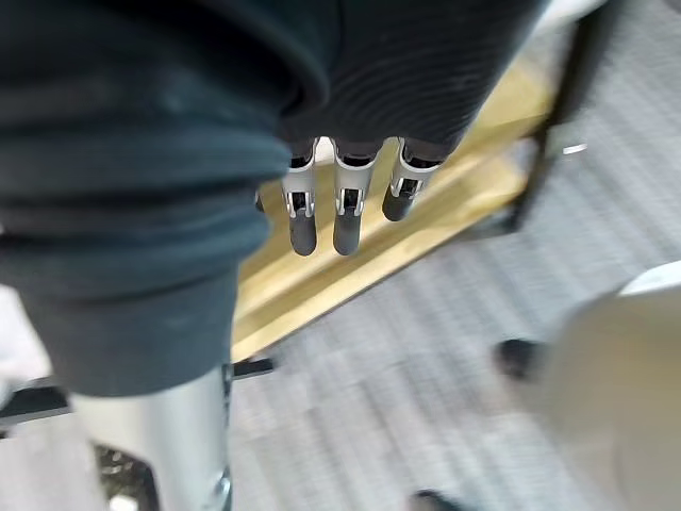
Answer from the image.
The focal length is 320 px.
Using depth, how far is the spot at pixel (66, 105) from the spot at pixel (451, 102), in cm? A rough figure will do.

Roughly 7 cm.

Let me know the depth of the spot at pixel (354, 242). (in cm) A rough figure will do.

It's roughly 19 cm from the lens.

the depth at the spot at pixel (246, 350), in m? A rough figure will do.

About 0.57 m from the camera.

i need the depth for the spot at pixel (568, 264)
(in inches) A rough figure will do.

That's 20 in.

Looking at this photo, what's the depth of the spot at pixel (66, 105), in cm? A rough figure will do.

I'd estimate 4 cm.

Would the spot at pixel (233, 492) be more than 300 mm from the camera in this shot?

yes

